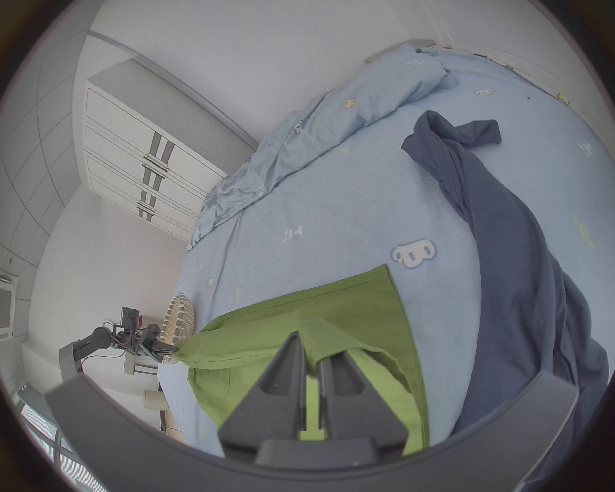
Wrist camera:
- The surface at [378, 183]: less than 0.1 meters from camera?
- no
- The surface at [441, 241]: less than 0.09 meters from camera?
- no
- The surface at [303, 96]: less than 1.7 meters from camera?
- yes
- The surface at [213, 250]: less than 1 meter from camera?
- yes
- The surface at [294, 171]: less than 0.8 meters from camera?
- yes
- The surface at [358, 315]: less than 0.076 meters from camera?
- no
- What is the depth value of the surface at [367, 243]?
- The surface at [367, 243] sits 0.22 meters from the camera.
- Roughly how far is the surface at [213, 250] from the surface at [303, 96] in the actual scene?
- The surface at [303, 96] lies at a distance from the surface at [213, 250] of about 1.29 meters.
